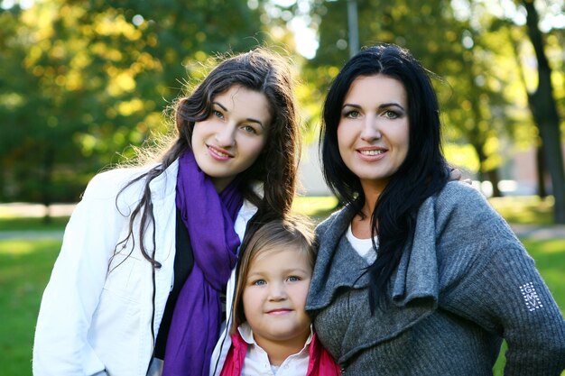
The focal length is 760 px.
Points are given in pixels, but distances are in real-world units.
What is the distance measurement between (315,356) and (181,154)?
1.15 m

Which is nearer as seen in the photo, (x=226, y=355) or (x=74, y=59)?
(x=226, y=355)

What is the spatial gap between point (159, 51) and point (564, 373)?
52.3 feet

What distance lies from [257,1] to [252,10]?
7.07 feet

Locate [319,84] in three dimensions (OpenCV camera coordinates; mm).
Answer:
(1217, -3456, 25172)

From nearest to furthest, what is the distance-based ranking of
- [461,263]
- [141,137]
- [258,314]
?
[461,263] < [258,314] < [141,137]

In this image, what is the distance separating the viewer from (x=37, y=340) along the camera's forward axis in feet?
10.0

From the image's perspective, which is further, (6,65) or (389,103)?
(6,65)

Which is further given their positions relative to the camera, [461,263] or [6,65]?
[6,65]

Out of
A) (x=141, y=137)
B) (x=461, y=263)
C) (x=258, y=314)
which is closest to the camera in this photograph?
(x=461, y=263)

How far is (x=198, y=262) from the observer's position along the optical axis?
3365mm

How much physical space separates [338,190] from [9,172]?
25630mm

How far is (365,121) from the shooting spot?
10.3 feet

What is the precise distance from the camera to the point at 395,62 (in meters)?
3.13

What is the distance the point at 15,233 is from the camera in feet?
70.0

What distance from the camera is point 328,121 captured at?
11.0 ft

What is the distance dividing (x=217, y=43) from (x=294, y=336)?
55.2 ft

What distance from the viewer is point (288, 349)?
352cm

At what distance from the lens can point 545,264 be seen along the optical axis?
12352 millimetres

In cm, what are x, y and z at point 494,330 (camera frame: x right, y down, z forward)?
(83, 56, 296)

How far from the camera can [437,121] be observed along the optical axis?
3.15 m

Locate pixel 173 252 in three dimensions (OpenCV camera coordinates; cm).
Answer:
(-47, 28, 329)

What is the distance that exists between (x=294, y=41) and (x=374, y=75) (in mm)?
26400
